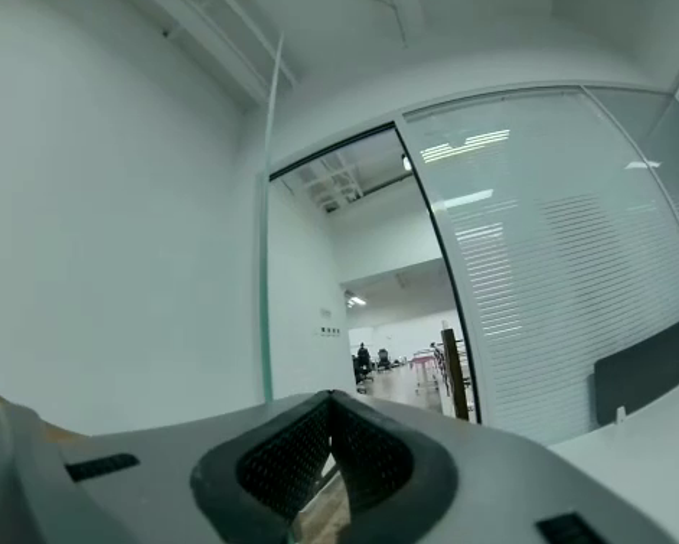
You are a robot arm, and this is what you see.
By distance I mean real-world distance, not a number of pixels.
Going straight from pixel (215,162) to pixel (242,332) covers 1.20 m.
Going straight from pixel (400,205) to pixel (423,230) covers 0.50 m.
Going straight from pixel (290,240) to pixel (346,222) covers 1.29 m.
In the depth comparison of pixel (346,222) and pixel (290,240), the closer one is pixel (290,240).
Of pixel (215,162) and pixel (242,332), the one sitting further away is pixel (215,162).
